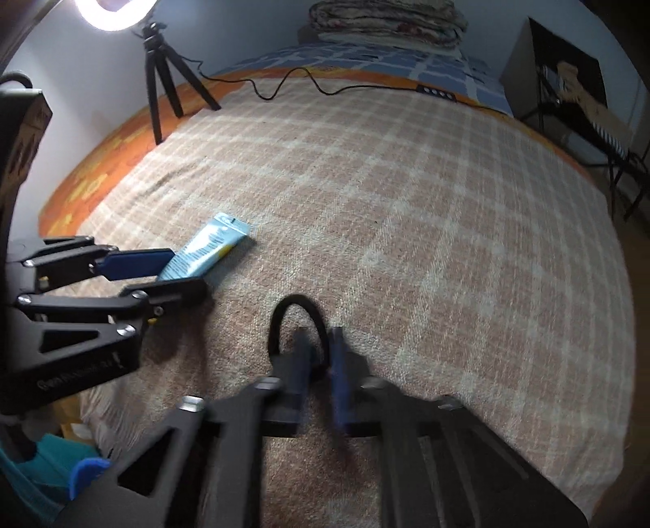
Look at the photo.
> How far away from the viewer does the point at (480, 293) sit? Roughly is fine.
0.13 m
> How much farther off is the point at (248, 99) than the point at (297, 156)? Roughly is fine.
0.10 m
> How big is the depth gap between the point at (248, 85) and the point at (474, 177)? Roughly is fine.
0.17 m
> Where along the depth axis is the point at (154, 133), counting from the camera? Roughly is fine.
0.28 m
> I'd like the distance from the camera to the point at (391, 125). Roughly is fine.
0.24 m
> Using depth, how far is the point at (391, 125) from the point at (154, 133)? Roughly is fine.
0.35 m
